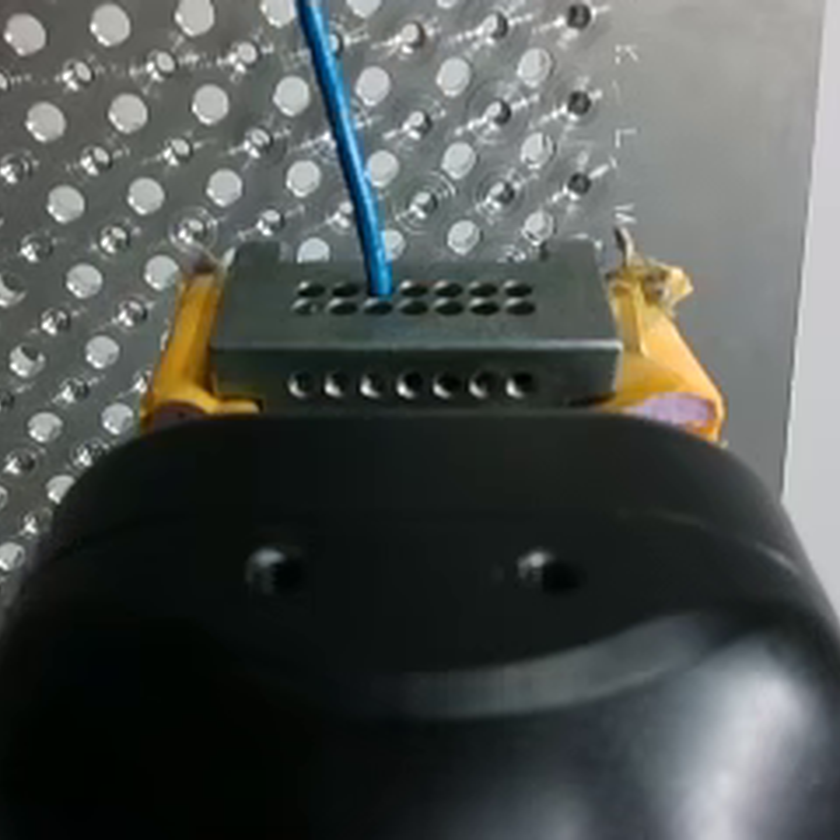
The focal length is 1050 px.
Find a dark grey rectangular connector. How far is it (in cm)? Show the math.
Location: (495, 334)
Opposite edges: (214, 328), (613, 323)
Span in the image = sqrt((613 - 214)^2 + (328 - 323)^2) = 399 px
True span ≈ 4.7 cm
Distance = focal length * true span / span in the image = 1050 * 4.7 / 399 = 12.4 cm
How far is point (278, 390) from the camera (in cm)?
12.7
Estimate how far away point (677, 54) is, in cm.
26.4
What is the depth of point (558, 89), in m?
0.27
